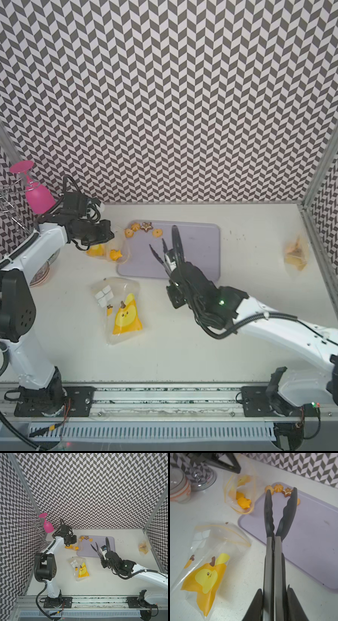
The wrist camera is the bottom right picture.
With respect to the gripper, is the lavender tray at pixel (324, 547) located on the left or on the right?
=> right
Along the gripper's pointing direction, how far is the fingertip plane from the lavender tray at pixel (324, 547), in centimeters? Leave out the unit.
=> 19.6
